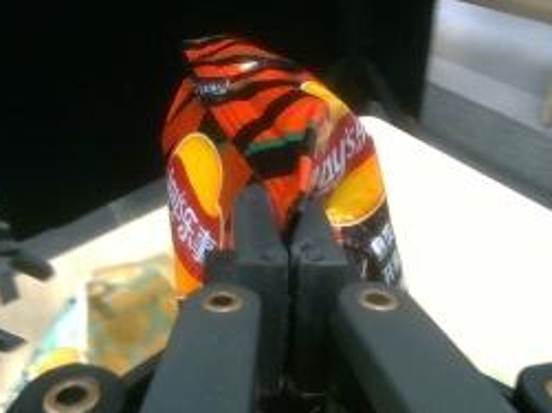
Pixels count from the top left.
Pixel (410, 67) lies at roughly 4.6 feet from the camera.
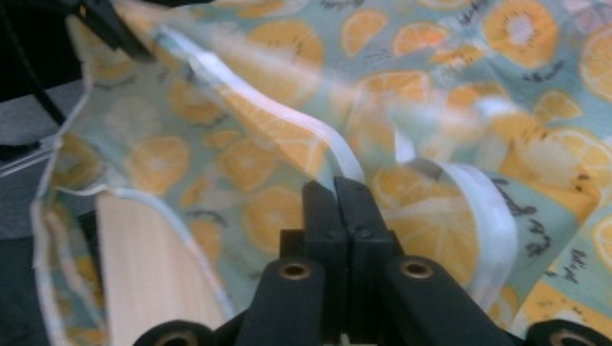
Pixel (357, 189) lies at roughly 0.4 feet from the camera.
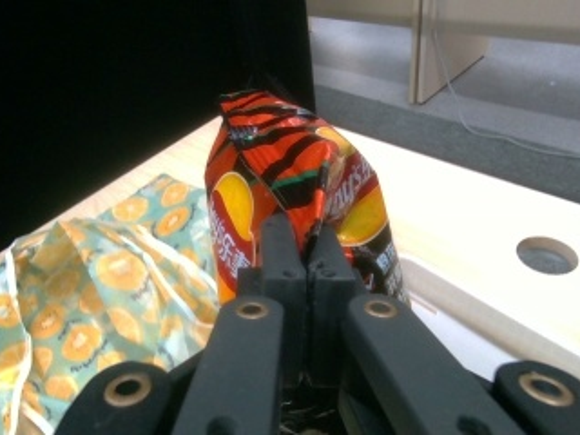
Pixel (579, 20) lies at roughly 3.8 feet from the camera.
